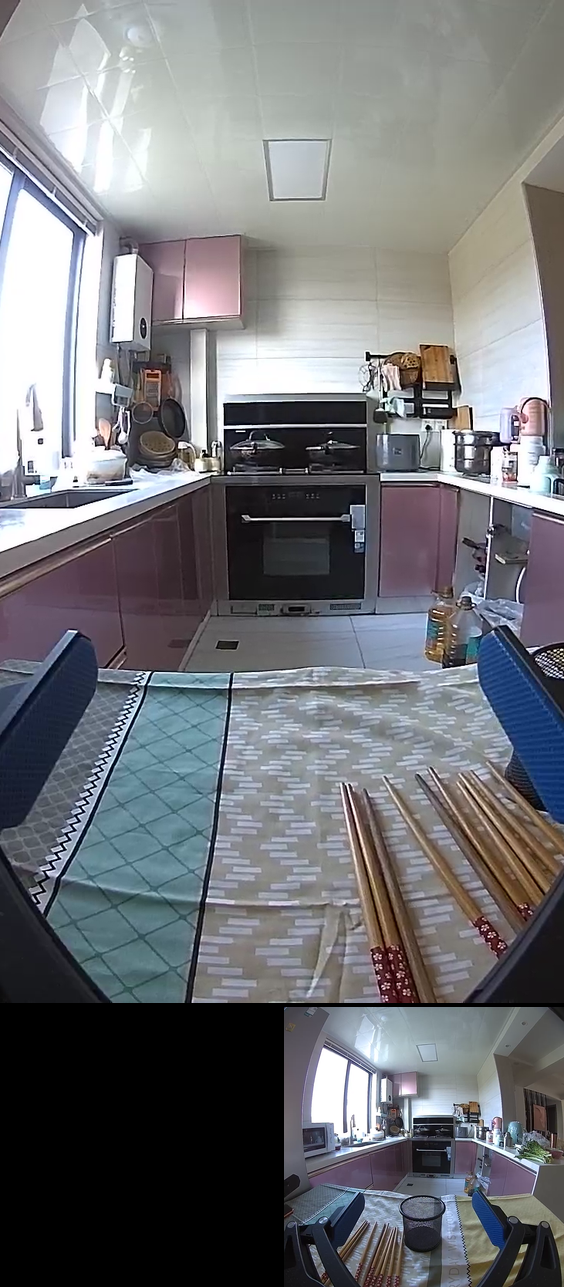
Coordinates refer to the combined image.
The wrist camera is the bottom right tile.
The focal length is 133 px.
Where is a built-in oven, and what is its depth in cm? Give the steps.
Position in the image: (431, 1156)
Endpoints: (411, 1157), (454, 1158)
Size in pixels = √((454 - 411)² + (1158 - 1157)²) = 43 px
True size ≈ 82.7 cm
Distance from the camera = focal length × true size / size in pixels = 133 × 82.7 / 43 = 255.8 cm
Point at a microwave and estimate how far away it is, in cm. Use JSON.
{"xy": [317, 1139], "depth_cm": 79.7}
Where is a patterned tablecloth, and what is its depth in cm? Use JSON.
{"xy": [459, 1254], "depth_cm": 20.6}
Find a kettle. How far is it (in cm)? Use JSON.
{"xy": [516, 1129], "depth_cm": 132.3}
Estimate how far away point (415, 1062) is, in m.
2.120
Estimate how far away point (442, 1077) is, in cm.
269.1
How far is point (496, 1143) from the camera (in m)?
1.365
